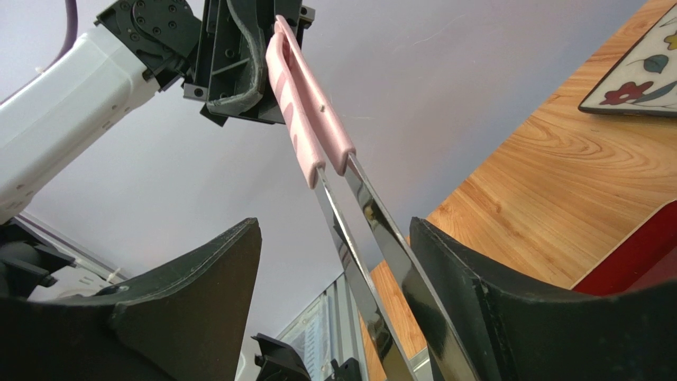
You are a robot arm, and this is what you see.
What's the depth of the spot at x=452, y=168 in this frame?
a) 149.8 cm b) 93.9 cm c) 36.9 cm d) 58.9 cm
d) 58.9 cm
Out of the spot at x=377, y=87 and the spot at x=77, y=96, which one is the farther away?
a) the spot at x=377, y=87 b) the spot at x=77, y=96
a) the spot at x=377, y=87
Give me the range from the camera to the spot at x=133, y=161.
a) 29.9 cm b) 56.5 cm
b) 56.5 cm
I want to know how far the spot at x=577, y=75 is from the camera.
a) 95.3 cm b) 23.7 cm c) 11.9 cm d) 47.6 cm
d) 47.6 cm
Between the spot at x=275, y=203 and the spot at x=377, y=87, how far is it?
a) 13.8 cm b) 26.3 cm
b) 26.3 cm
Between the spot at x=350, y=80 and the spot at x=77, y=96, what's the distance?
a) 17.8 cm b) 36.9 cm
b) 36.9 cm
